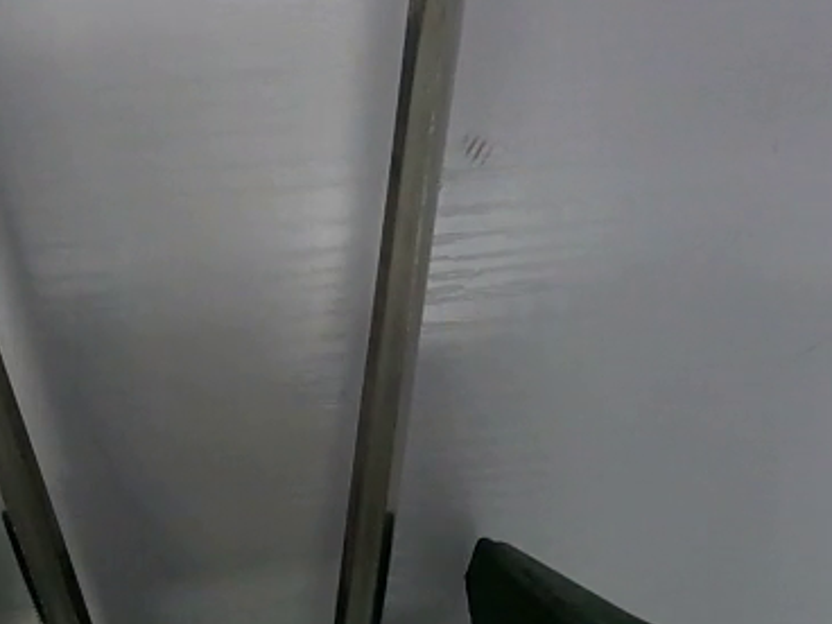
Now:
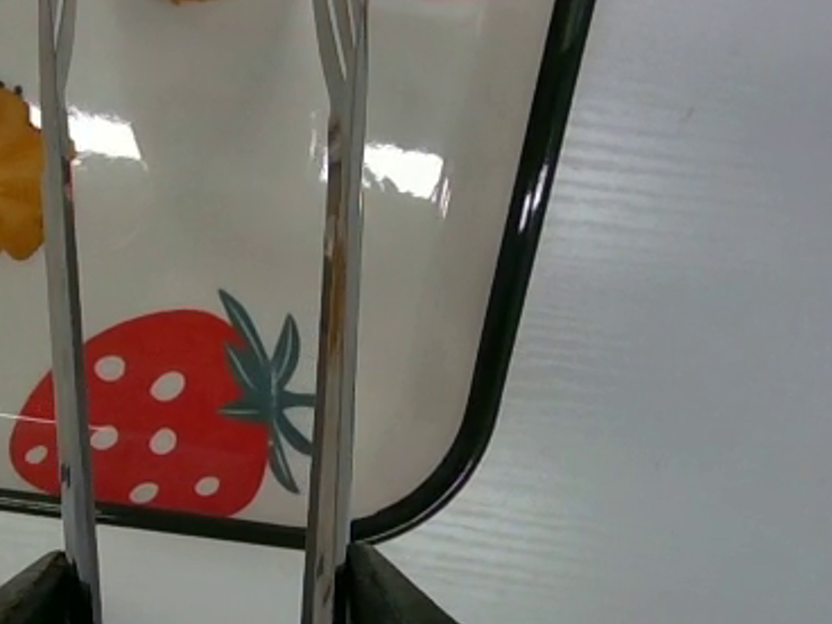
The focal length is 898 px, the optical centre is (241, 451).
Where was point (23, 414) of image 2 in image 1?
out of view
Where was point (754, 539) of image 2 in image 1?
out of view
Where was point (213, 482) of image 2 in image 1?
out of view
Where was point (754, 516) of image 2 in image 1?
out of view
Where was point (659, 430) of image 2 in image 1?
out of view
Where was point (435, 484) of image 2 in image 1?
out of view
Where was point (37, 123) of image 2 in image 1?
out of view
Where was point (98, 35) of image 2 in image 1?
out of view
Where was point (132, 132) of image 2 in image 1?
out of view
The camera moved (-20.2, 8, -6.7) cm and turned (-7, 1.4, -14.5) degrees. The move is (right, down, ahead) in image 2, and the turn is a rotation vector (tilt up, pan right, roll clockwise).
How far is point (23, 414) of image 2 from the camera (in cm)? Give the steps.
In image 1: out of view, so can't triangulate
Depth: about 25.0 cm
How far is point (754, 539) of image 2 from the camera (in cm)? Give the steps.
In image 1: out of view, so can't triangulate
Depth: about 26.2 cm
